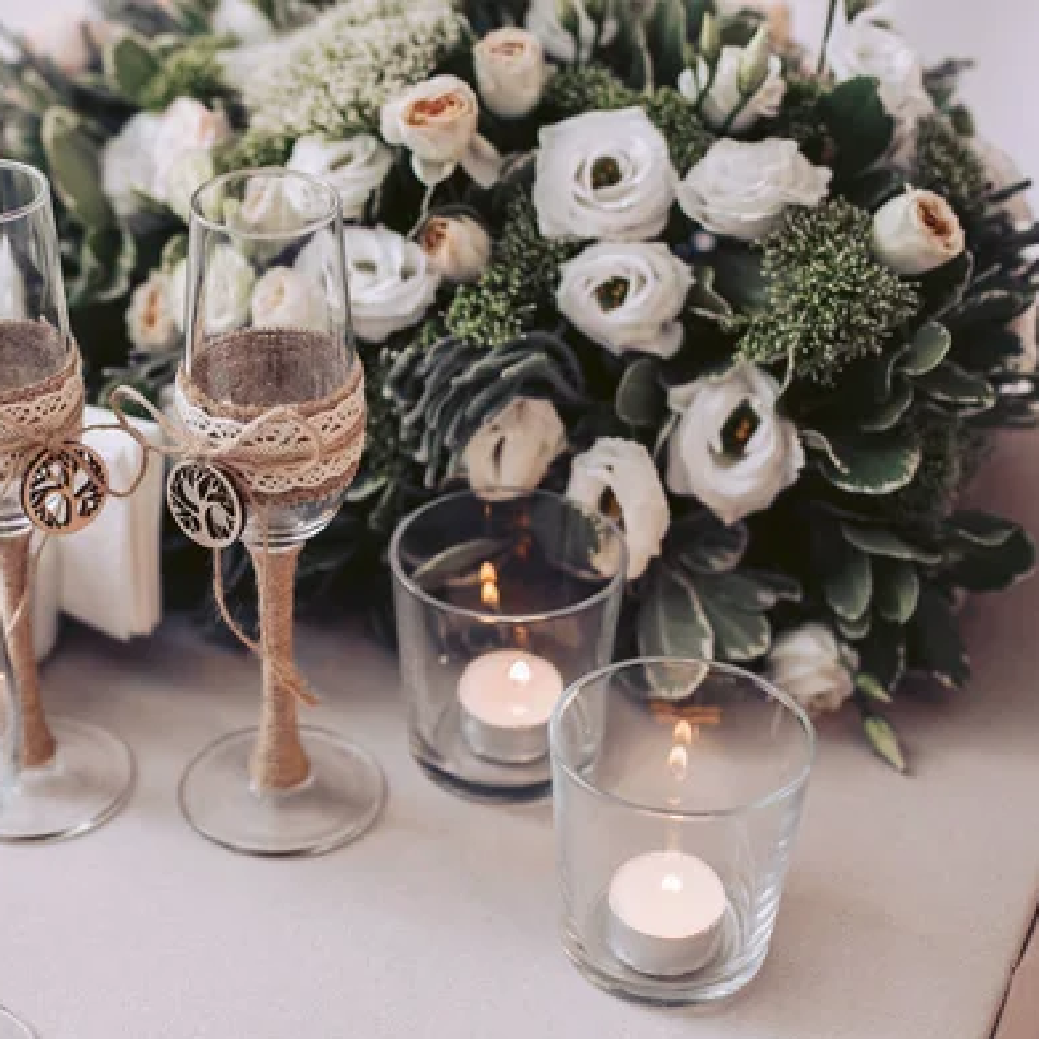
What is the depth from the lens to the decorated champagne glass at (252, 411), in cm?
86.3
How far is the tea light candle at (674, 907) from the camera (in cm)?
86.0
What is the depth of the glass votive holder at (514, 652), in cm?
101.5
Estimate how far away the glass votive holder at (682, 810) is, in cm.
85.7
